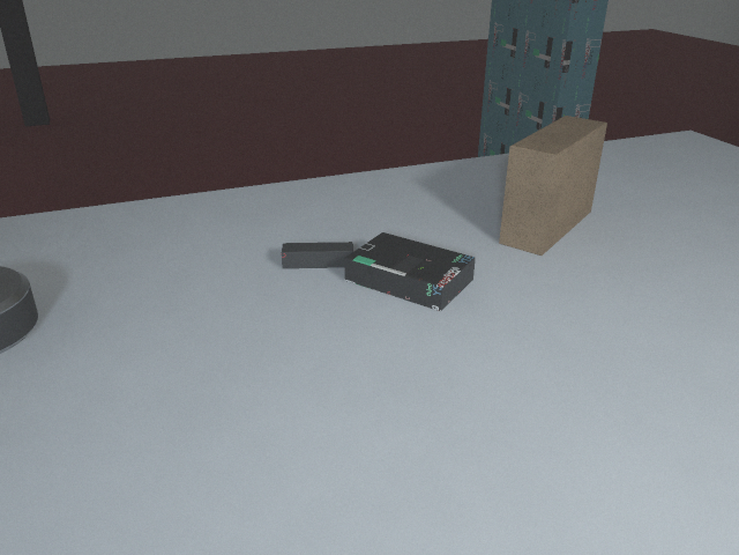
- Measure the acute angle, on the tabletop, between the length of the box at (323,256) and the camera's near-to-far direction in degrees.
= 87
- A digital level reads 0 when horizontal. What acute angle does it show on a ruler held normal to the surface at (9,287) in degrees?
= 89
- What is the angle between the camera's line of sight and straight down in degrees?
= 61
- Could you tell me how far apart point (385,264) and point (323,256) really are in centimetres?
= 6.2
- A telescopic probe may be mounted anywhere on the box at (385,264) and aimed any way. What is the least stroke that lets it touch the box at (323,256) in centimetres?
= 0.7
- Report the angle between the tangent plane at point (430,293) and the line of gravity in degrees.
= 0
